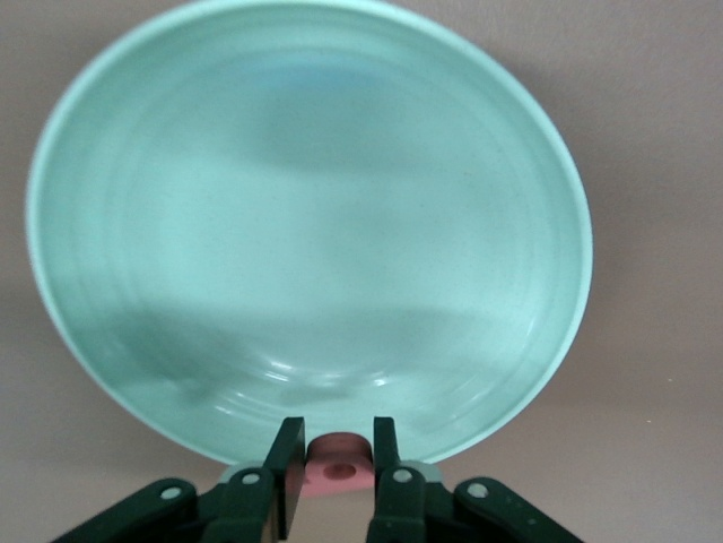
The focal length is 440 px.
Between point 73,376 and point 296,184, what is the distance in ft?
0.51

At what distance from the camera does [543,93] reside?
14.8 cm

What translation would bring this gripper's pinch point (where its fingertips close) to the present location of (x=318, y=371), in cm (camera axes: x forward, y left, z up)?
(4.0, 1.2, 1.8)

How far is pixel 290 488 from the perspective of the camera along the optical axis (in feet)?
0.44

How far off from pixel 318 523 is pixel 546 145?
0.26m

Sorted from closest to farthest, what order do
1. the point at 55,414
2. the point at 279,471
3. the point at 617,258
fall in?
the point at 279,471, the point at 617,258, the point at 55,414

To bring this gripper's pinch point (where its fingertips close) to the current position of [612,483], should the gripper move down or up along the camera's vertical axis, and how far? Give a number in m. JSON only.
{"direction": "down", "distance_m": 0.058}

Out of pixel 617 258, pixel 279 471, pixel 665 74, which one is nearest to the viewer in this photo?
pixel 279 471

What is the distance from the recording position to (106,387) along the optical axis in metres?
0.18

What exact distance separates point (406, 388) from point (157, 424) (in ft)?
0.37

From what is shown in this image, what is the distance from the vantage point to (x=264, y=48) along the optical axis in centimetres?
13.4

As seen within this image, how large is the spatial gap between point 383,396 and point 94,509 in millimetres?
207

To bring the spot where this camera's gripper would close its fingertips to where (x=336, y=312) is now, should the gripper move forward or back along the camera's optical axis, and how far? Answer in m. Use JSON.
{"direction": "forward", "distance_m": 0.025}

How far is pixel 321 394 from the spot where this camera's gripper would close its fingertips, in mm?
48

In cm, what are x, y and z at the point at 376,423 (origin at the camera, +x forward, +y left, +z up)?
(15.3, -0.4, -5.1)

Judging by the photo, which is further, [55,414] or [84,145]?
[55,414]

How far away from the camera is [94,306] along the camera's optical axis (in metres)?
0.17

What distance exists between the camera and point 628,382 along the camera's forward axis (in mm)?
212

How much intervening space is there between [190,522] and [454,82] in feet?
0.47

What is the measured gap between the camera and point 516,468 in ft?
0.81

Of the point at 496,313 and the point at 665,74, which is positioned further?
the point at 496,313

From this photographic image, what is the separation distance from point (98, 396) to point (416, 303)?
0.554ft

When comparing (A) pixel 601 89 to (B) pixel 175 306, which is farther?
(B) pixel 175 306

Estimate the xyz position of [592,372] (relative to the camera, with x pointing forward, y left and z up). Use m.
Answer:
(0.209, -0.110, -0.046)

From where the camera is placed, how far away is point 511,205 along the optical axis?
0.16 metres

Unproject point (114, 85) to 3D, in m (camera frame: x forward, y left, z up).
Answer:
(0.129, 0.074, 0.057)

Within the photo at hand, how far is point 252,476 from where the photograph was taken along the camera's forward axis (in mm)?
117
